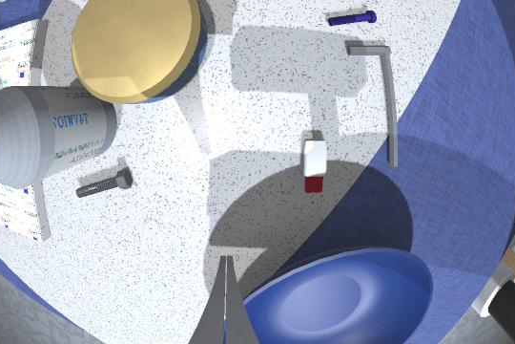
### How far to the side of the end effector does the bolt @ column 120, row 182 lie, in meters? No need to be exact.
left by 0.07m

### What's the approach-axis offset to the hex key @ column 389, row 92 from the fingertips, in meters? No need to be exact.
0.04m

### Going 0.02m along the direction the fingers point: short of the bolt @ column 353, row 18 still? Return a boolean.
true

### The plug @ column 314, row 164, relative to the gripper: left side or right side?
right

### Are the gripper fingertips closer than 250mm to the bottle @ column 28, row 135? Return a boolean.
true

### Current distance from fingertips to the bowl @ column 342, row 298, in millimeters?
141mm

